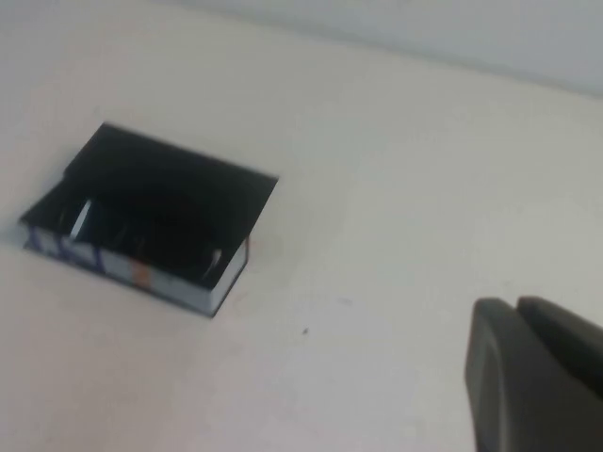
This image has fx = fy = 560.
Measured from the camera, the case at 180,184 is 0.496 m away.
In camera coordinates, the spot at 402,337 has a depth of 0.458 m.
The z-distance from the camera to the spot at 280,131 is 0.647 m.
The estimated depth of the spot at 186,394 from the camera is 0.403 m.
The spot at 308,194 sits 0.575 m from the camera.
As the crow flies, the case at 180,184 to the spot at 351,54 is 0.410 m.
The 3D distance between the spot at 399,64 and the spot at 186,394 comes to 0.570 m.
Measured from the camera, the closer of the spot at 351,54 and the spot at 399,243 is the spot at 399,243.
